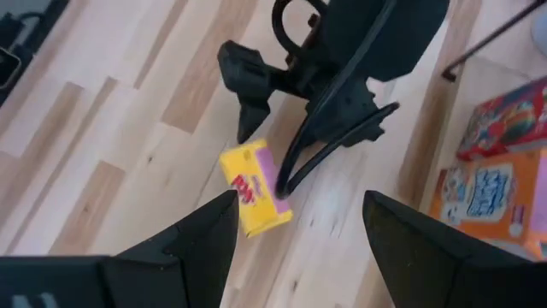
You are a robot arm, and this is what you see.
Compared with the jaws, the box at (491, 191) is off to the right.
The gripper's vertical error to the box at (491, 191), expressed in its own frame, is 5.3 centimetres down.
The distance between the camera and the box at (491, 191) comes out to 23.0 centimetres.
